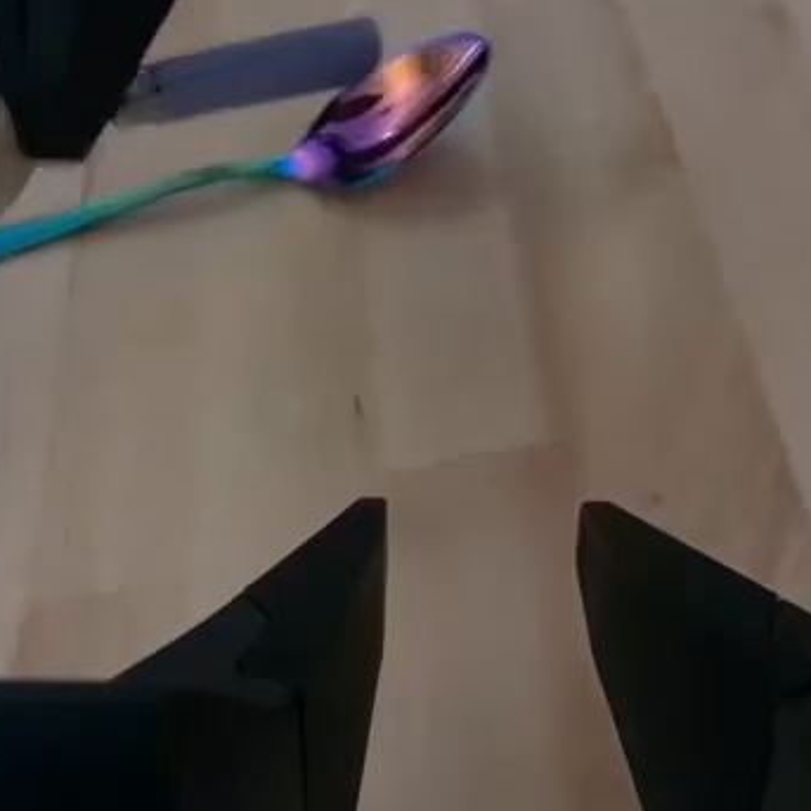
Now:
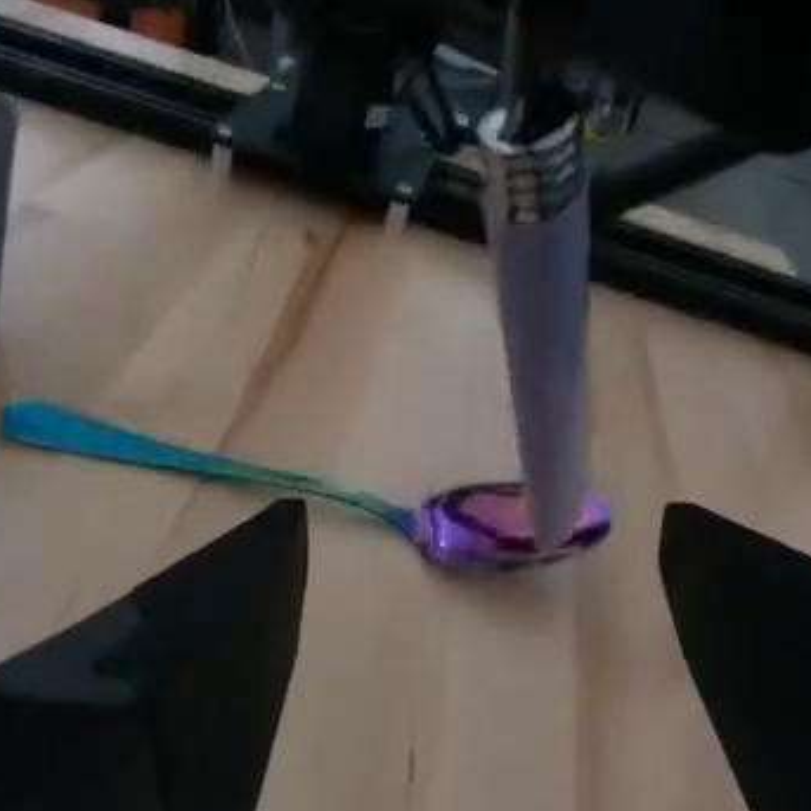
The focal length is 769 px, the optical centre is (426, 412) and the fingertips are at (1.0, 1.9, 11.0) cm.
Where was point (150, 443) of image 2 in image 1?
[20, 228]
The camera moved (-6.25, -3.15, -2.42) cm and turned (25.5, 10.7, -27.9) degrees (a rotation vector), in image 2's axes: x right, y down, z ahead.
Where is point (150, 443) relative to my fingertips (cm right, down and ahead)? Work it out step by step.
Match in image 1: (20, 228)
Lens distortion: small
With the camera's turn undone = (20, 228) rotated by (-25.5, -10.7, 27.9) degrees = (-84, 348)
Shift in x = -84 - 150 = -234 px
Pixels from centre = -84 - 426 = -510 px
Depth = (focal length * move right - pixels from centre * move ahead) / shift = (769 * (-6.25) - (-510) * (-2.42)) / (-234) = (-4806.25 - 1234.2) / (-234) = -6040.45 / (-234) = 25.8 cm
Right of the camera = (x - centre x) * depth / focal length = (150 - 426) * 25.8 / 769 = -9.3 cm
Down from the camera = (y - centre y) * depth / focal length = (443 - 412) * 25.8 / 769 = 1.0 cm
Offset = (right, down, depth) - fingertips = (-9.3, 1.0, 25.8) - (1.0, 1.9, 11.0) = (-10.3, -0.9, 14.8) cm
Between the fingers? no
